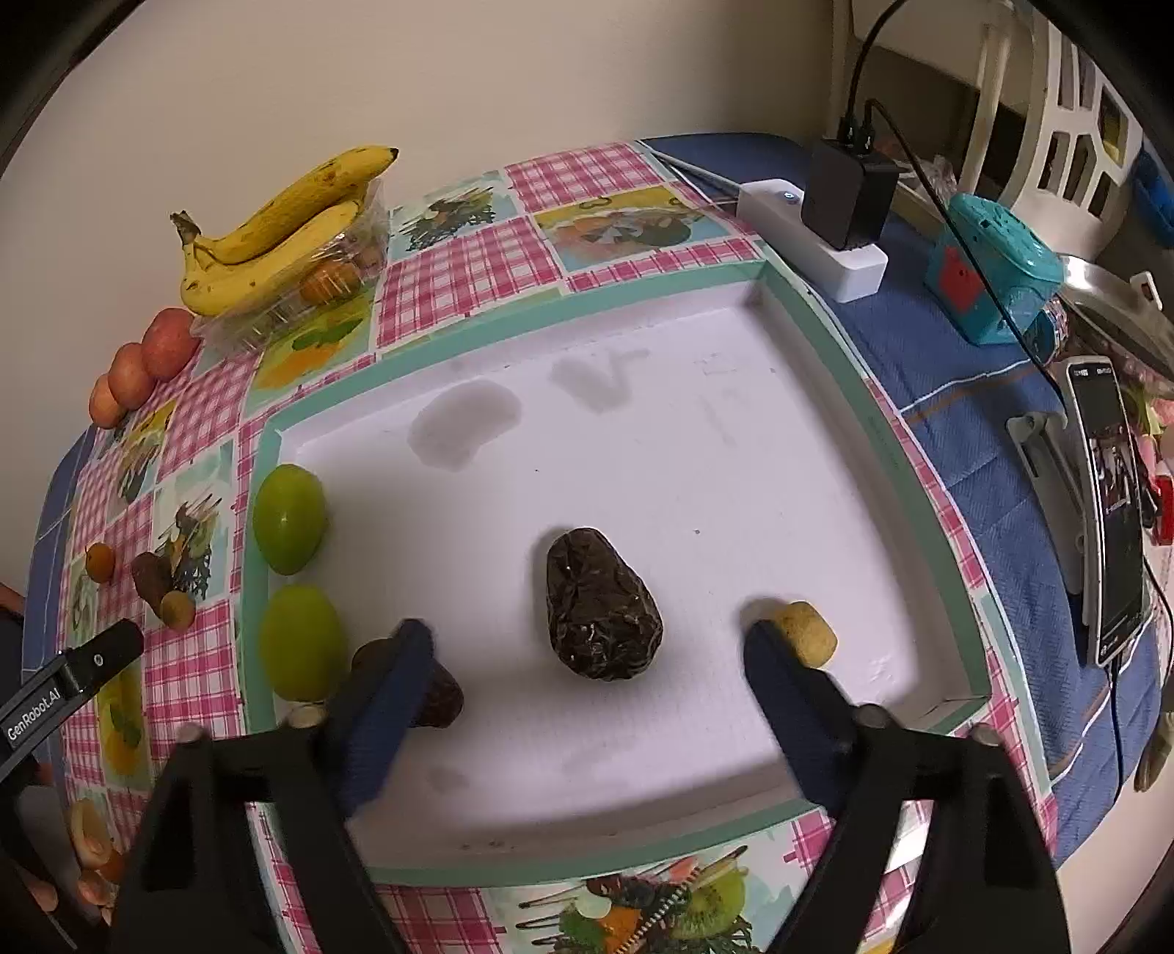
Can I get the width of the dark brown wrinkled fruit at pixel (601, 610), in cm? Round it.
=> 4 centimetres
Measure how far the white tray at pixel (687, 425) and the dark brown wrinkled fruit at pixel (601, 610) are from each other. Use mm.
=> 99 millimetres
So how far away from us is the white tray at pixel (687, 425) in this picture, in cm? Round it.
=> 19 centimetres
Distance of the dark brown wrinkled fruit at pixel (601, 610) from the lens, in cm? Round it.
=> 14 centimetres
